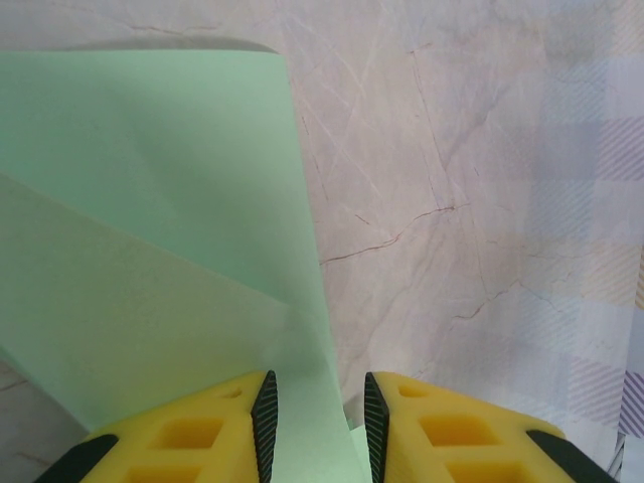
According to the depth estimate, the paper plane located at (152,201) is 7.3cm from the camera.
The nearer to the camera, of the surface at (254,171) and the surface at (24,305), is the surface at (24,305).
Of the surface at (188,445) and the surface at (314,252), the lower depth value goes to the surface at (188,445).
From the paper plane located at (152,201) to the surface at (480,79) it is 13.8cm.
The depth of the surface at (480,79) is 15.5cm.
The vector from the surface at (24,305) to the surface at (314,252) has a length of 6.2cm.
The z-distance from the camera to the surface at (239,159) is 8.5cm.
